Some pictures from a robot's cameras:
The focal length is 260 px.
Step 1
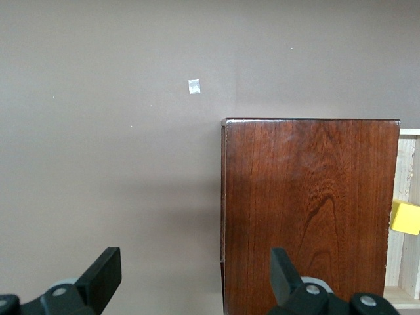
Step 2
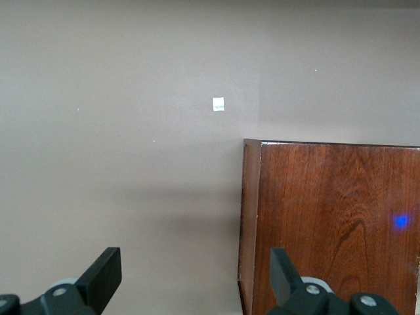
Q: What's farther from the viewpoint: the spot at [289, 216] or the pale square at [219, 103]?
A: pale square at [219, 103]
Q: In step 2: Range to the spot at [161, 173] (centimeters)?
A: 57.8
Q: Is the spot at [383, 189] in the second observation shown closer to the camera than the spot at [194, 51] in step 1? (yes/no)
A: yes
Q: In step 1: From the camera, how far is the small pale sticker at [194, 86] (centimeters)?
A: 56.0
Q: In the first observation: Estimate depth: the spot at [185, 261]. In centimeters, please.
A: 61.3
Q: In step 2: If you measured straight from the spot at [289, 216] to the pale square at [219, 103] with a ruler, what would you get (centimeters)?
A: 30.0
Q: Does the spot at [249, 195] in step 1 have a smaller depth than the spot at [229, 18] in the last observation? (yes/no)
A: yes
